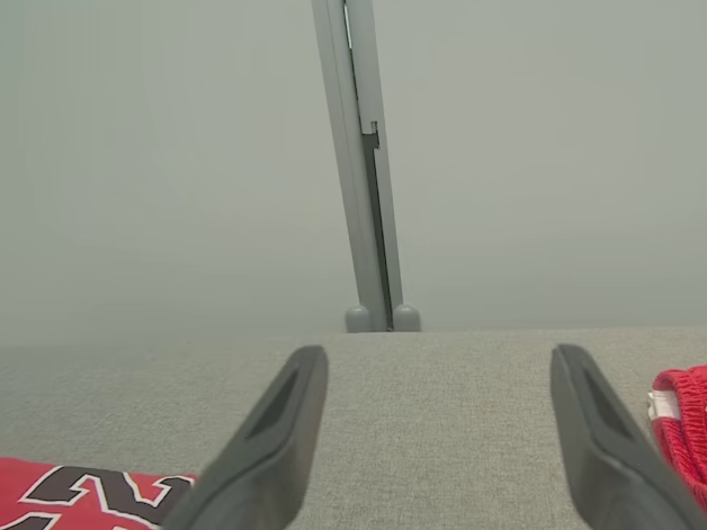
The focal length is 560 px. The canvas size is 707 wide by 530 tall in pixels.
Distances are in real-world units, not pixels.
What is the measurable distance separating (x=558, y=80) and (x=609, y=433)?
67.9cm

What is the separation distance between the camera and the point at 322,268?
2.774 feet

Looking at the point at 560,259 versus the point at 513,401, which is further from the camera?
the point at 560,259

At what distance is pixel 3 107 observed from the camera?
0.858 m

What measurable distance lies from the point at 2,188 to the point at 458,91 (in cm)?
69.3

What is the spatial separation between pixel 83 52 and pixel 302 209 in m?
0.346

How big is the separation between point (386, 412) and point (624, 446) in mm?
309

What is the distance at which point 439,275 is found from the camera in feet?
2.637

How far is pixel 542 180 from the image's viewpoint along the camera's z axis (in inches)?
28.28

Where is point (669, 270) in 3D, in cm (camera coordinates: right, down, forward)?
(43.2, 0.5, 71.7)

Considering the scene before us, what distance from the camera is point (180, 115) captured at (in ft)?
2.644

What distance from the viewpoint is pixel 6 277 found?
3.191 feet

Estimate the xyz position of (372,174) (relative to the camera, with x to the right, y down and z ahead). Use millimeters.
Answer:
(26, -127, 795)

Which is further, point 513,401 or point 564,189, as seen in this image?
point 564,189

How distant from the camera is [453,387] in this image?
0.392 m

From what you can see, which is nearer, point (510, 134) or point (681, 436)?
point (681, 436)

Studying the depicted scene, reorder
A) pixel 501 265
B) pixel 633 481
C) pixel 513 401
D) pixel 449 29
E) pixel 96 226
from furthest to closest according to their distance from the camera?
pixel 96 226
pixel 501 265
pixel 449 29
pixel 513 401
pixel 633 481

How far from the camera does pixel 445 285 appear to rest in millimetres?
807

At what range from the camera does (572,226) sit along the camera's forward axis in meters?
0.729

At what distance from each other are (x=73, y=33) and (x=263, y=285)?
0.410 meters

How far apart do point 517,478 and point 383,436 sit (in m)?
0.091

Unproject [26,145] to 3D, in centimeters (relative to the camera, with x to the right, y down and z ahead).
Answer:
(-46.7, -17.0, 87.4)

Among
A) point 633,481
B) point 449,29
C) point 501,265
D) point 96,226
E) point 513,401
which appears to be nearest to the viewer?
point 633,481
